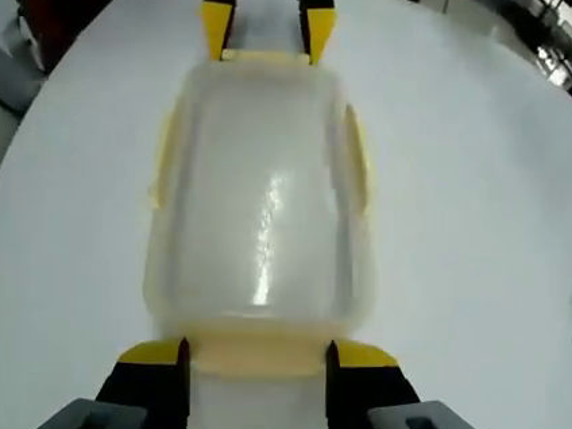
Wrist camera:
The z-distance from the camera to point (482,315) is 0.163 m.
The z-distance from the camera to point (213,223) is 0.151 m.
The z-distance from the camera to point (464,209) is 0.192 m.
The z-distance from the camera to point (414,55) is 0.260 m.
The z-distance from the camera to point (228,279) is 0.141 m.
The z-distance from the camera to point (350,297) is 0.152 m.
